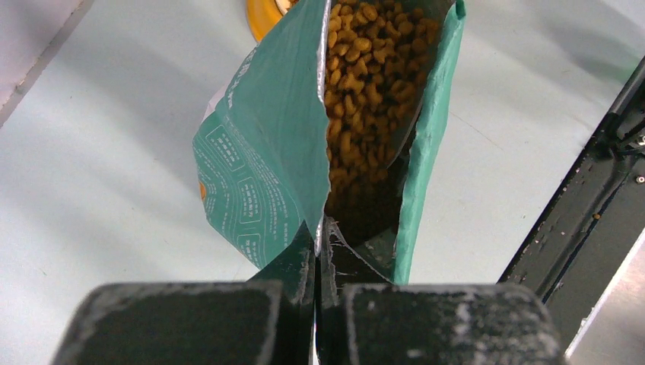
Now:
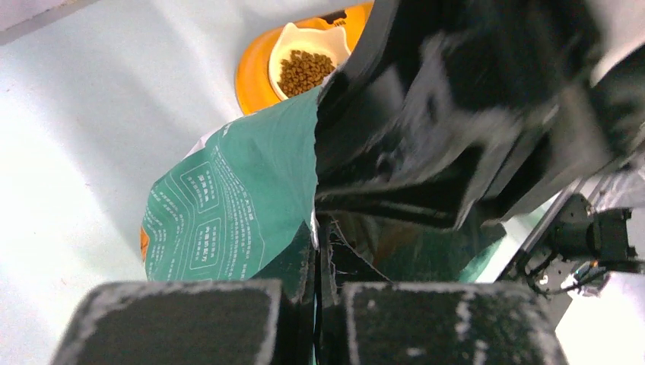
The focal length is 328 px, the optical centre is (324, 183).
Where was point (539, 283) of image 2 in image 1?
[637, 144]
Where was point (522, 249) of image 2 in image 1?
[611, 110]
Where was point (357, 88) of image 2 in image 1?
moved
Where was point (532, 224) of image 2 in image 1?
[623, 80]
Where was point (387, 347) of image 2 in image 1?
on the gripper
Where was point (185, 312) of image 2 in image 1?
on the gripper
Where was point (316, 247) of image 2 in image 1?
on the gripper
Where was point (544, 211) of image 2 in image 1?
[639, 59]
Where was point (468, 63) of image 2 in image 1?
moved
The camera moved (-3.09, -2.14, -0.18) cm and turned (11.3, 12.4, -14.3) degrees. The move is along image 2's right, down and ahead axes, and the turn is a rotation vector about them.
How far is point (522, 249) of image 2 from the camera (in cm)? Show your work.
Same point in image 1: (611, 110)
Lens distortion: small
With the camera's turn undone = (611, 110) rotated by (-11.3, -12.4, 14.3) degrees = (504, 235)
Disparity in x = 504 - 522 = -18 px
Pixels from centre = 504 - 324 = 180 px
Depth = (focal length * move right - pixels from centre * move ahead) / disparity = (328 * (-3.09) - 180 * (-0.18)) / (-18) = (-1013.52 - (-32.4)) / (-18) = -981.12 / (-18) = 54.5 cm
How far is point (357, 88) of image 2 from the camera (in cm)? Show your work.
Same point in image 1: it moved, so can't triangulate
Depth: about 12.4 cm
